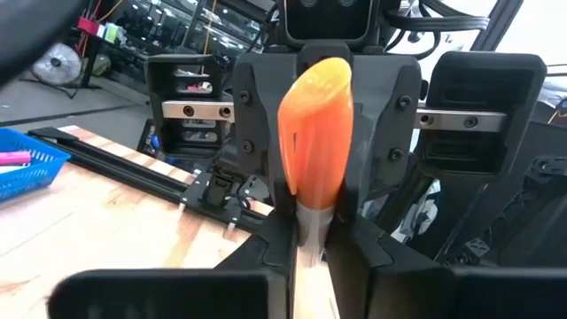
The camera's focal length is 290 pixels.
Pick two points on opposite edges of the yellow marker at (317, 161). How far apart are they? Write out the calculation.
True span ≈ 1.6 cm
Edges: (283, 161), (346, 161)
Span in the image = 346 - 283 = 63 px
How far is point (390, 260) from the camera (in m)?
0.061
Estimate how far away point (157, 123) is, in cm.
15.9
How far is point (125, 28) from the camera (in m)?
3.977
